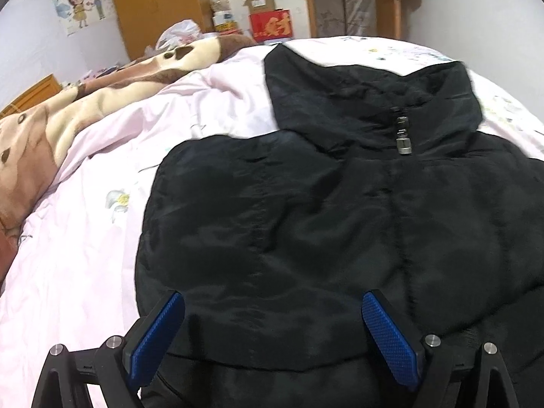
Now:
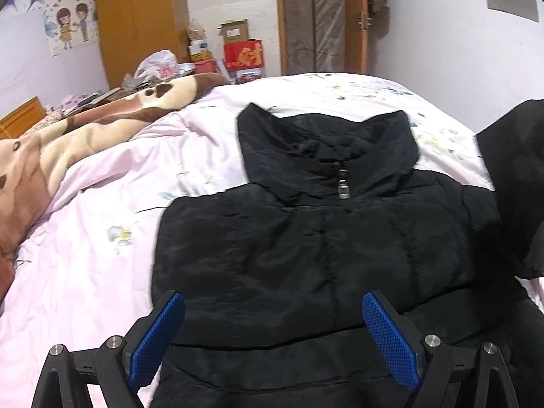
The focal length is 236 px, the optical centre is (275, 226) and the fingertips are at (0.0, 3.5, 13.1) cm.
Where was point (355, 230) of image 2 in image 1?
[432, 193]
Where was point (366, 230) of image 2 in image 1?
[446, 194]
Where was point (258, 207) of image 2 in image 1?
[295, 150]
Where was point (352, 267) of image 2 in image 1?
[432, 245]
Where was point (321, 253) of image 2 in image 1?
[389, 223]
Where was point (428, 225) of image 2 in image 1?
[514, 196]
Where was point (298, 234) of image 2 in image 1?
[355, 193]
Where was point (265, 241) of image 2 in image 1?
[304, 201]
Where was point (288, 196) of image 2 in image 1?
[333, 145]
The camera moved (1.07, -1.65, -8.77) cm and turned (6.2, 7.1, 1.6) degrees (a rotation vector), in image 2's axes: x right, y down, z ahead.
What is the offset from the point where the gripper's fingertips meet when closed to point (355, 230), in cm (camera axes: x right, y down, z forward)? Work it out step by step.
In image 1: (432, 193)
Lens distortion: too large to triangulate
Depth ≈ 25.2 cm
Right of the camera ≈ 8.9 cm
Down from the camera ≈ 0.5 cm
From the fingertips = (right, down, depth) - fingertips = (8.9, 0.5, 25.2) - (0.0, 3.5, 13.1) = (8.9, -3.0, 12.1) cm
Between the fingers? no
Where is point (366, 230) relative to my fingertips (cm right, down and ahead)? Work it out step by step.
In image 1: (446, 194)
Lens distortion: too large to triangulate
Depth ≈ 25.0 cm
Right of the camera ≈ 10.2 cm
Down from the camera ≈ 0.5 cm
From the fingertips = (right, down, depth) - fingertips = (10.2, 0.5, 25.0) - (0.0, 3.5, 13.1) = (10.2, -3.0, 11.9) cm
Between the fingers? no
